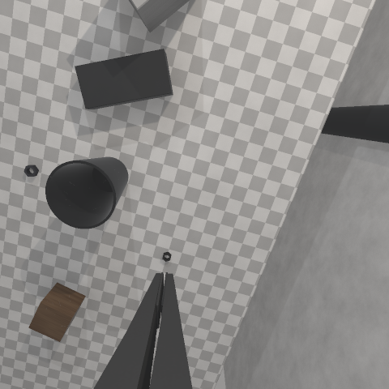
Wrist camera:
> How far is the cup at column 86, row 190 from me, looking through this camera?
38.1 cm.
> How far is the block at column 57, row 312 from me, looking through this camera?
41.4 cm.
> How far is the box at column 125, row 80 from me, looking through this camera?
34.4 cm.
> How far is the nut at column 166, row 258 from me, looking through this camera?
44.3 cm.
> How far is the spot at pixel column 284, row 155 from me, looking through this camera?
40.1 cm.
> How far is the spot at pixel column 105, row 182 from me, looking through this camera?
40.9 cm.
